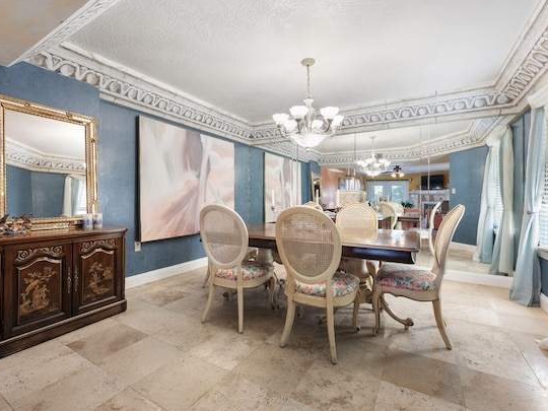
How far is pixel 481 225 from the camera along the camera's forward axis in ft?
12.1

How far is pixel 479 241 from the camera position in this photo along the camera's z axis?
12.2ft

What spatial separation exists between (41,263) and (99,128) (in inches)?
61.9

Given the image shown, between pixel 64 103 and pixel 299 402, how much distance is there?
3.08 metres

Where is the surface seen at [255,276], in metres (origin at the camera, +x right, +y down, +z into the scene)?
(-0.16, 0.60, 2.19)

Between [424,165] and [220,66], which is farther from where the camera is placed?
[424,165]

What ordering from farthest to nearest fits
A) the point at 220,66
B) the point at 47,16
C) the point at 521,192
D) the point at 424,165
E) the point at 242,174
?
the point at 242,174
the point at 424,165
the point at 521,192
the point at 220,66
the point at 47,16

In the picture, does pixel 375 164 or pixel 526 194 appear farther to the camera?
pixel 375 164

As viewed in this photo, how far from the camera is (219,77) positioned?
2974mm

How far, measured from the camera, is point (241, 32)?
2.14m

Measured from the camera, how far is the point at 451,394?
1466 mm

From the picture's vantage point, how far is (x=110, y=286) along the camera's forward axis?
236 centimetres

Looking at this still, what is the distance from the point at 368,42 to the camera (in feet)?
7.55

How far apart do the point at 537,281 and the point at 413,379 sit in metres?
2.23

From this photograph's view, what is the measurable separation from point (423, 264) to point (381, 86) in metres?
2.56

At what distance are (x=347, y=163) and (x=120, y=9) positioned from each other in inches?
147

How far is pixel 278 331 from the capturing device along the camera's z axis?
215cm

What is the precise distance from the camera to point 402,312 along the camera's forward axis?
2.56 m

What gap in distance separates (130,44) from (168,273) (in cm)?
274

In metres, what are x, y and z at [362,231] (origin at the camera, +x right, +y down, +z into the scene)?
(0.86, 0.26, 2.58)

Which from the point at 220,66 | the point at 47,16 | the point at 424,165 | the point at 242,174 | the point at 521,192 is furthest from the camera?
the point at 242,174

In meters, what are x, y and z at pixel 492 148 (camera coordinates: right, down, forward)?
(3.02, -0.79, 3.69)

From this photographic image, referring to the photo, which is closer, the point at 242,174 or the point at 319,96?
the point at 319,96
